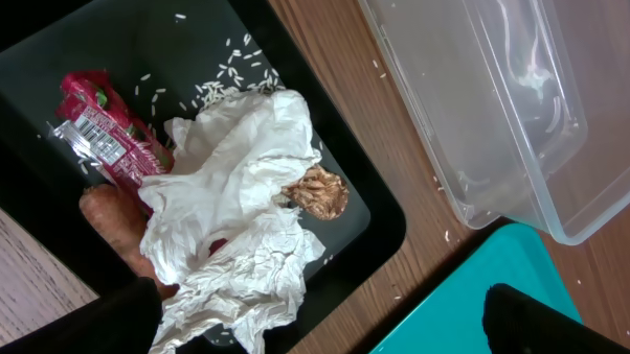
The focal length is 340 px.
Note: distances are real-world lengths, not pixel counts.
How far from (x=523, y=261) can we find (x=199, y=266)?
34.3cm

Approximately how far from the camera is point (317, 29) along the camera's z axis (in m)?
0.263

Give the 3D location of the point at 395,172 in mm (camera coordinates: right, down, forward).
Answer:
(71, -4, 301)

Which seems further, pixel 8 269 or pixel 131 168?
pixel 8 269

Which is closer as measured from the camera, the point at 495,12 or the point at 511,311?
the point at 511,311

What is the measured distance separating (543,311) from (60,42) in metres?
0.272

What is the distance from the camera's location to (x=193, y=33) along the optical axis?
0.768 ft

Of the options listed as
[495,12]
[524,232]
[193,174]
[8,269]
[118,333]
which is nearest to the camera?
[118,333]

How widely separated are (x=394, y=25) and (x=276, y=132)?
5.44 inches

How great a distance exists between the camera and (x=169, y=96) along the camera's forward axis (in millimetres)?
233

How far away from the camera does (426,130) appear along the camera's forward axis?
29.8cm

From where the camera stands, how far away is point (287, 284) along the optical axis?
0.267 meters

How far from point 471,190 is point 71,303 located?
1.047ft

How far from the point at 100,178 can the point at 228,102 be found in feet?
0.316

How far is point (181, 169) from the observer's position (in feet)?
0.640

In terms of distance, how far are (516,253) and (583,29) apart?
0.256 m

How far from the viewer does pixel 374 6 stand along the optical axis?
270mm

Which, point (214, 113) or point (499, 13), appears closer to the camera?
point (214, 113)

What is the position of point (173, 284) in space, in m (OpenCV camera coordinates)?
(-0.085, 0.065, 0.205)

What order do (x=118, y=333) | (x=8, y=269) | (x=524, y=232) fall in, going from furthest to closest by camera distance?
(x=524, y=232) → (x=8, y=269) → (x=118, y=333)

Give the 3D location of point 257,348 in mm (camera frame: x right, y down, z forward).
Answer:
(-38, 116, 229)

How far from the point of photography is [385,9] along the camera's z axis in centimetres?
27.0

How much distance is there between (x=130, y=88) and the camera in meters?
0.225
